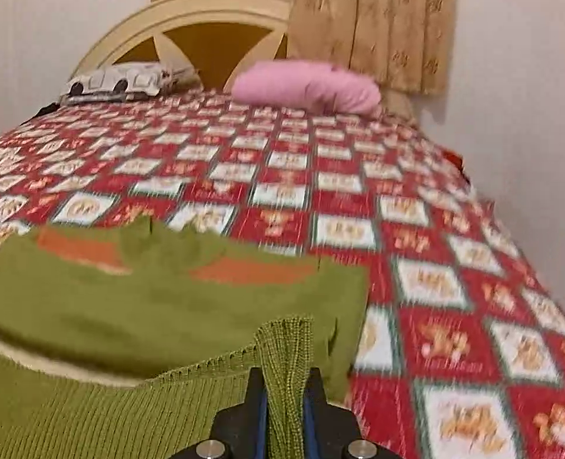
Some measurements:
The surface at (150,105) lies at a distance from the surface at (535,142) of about 174 cm.
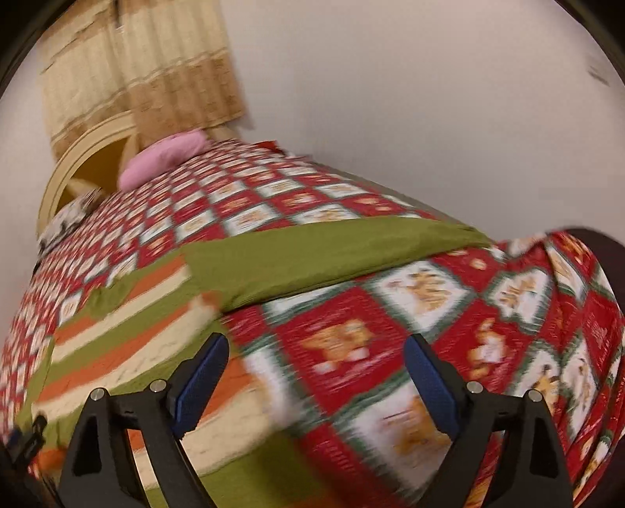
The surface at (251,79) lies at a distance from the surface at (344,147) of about 92 cm.
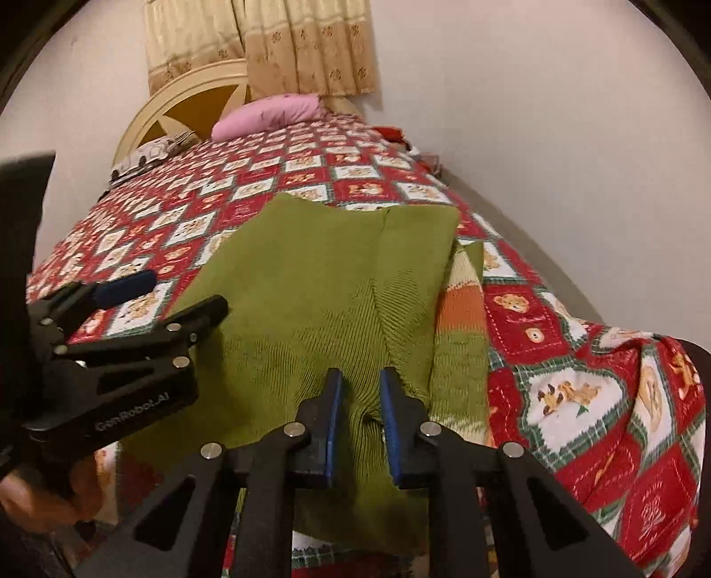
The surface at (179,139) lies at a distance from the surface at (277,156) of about 120 cm.
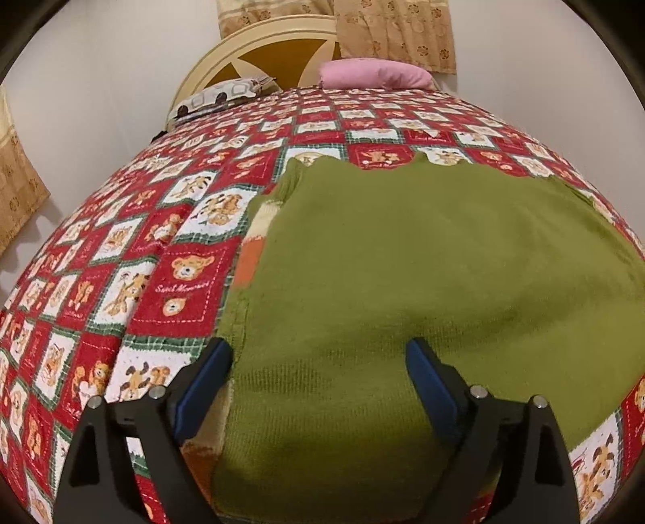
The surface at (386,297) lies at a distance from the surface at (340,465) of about 8 cm.
